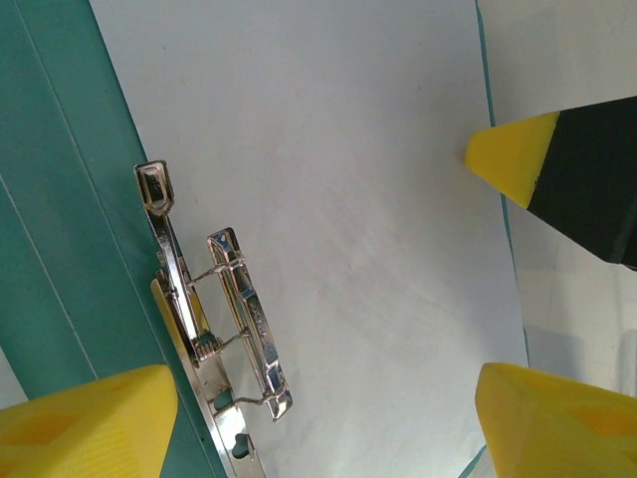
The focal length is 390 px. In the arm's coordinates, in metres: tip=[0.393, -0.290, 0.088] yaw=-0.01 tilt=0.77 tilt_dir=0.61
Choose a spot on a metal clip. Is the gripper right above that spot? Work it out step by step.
Metal clip: pixel (243, 301)
Spot straight below the gripper: (242, 342)
Gap right in the picture: about 0.000 m
Gap up in the picture: about 0.014 m
Picture right, in the arm's axes = (cos(yaw), sin(yaw)) = (cos(-0.01), sin(-0.01)) = (1.000, -0.010)
Picture up, in the arm's axes = (-sin(yaw), cos(yaw)) = (0.010, 1.000)
Move = gap right * picture right + gap up * picture up = 0.000 * (1.000, -0.010) + 0.014 * (0.010, 1.000) = (0.000, 0.014) m
Goal = tip + move = (0.393, -0.290) + (0.000, 0.014) = (0.393, -0.276) m
Distance to move = sqrt(0.000^2 + 0.014^2) = 0.014 m
Lined up (within 0.02 m)? 0.014 < 0.02, so yes
